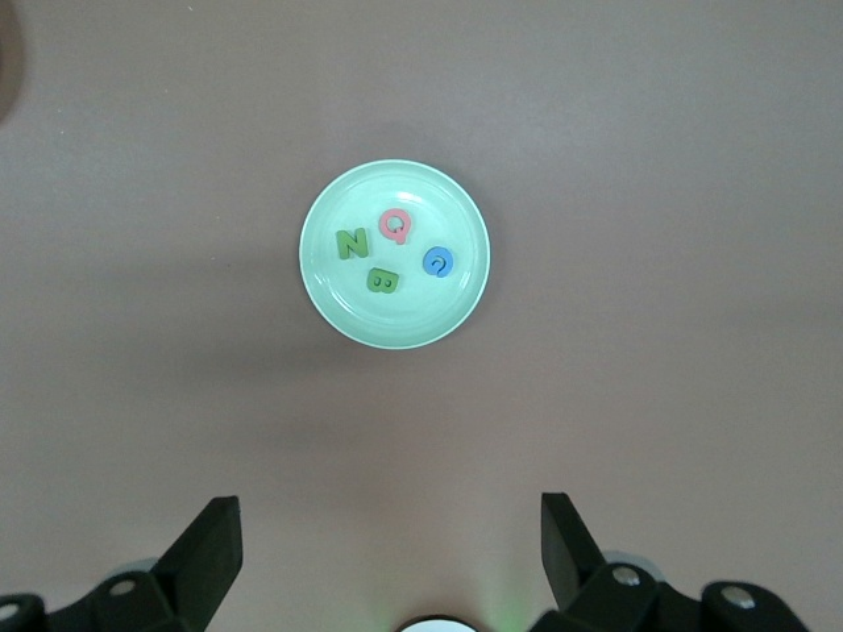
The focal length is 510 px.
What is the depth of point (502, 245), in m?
0.553
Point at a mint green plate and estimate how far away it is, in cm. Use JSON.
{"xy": [393, 295], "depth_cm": 56.2}
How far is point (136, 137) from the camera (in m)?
0.524
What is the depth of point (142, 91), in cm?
51.3
